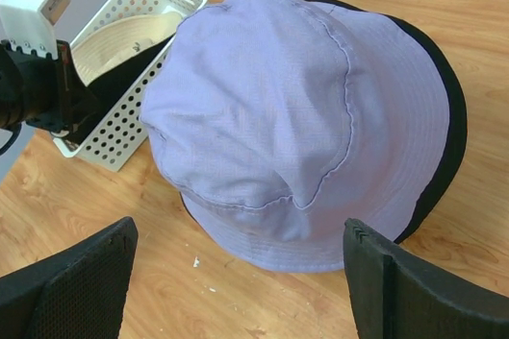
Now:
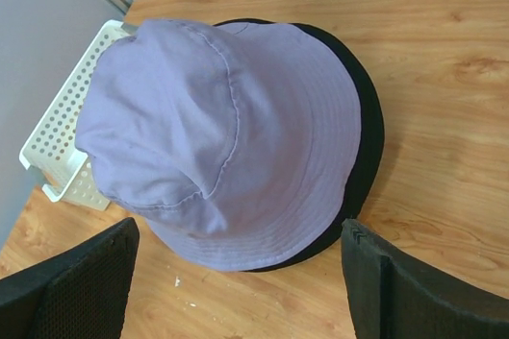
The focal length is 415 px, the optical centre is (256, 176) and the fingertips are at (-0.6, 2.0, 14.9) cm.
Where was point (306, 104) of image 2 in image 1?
[403, 113]
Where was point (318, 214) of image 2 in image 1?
[386, 228]
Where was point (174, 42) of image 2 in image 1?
[291, 26]
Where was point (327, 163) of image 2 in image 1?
[409, 178]
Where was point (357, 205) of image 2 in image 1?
[419, 220]
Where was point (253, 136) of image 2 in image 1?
[362, 147]
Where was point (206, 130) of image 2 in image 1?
[318, 134]
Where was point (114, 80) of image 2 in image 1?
[204, 54]
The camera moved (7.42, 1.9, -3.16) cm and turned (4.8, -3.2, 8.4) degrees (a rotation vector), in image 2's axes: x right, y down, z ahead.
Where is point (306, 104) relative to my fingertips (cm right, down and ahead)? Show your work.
Same point in image 1: (403, 113)
Lens distortion: small
Corrected for the turn = (403, 113) rotated by (-4.8, 3.2, -8.4) degrees = (419, 125)
Disparity in x = 419 - 306 = 113 px
Pixels from centre = 419 - 256 = 163 px
Depth = (focal length · move right - pixels from centre · move ahead) / disparity = (415 · 7.42 - 163 · (-3.16)) / 113 = (3079.3 - (-515.08)) / 113 = 3594.38 / 113 = 31.8 cm
Right of the camera = (x - centre x) · depth / focal length = (306 - 256) · 31.8 / 415 = 3.8 cm
Down from the camera = (y - centre y) · depth / focal length = (104 - 176) · 31.8 / 415 = -5.5 cm
From the fingertips = (right, down, depth) - fingertips = (3.8, -5.5, 31.8) - (-0.6, 2.0, 14.9) = (4.4, -7.5, 16.9) cm
Between the fingers? no
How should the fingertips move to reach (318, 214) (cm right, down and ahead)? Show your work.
Same point in image 1: (386, 228)
Lens distortion: small
Corrected for the turn = (386, 228) rotated by (-4.8, 3.2, -8.4) degrees = (423, 243)
Disparity in x = 423 - 318 = 105 px
Pixels from centre = 423 - 256 = 167 px
Depth = (focal length · move right - pixels from centre · move ahead) / disparity = (415 · 7.42 - 167 · (-3.16)) / 105 = (3079.3 - (-527.72)) / 105 = 3607.02 / 105 = 34.4 cm
Right of the camera = (x - centre x) · depth / focal length = (318 - 256) · 34.4 / 415 = 5.1 cm
Down from the camera = (y - centre y) · depth / focal length = (214 - 176) · 34.4 / 415 = 3.1 cm
From the fingertips = (right, down, depth) - fingertips = (5.1, 3.1, 34.4) - (-0.6, 2.0, 14.9) = (5.7, 1.1, 19.5) cm
Between the fingers? no
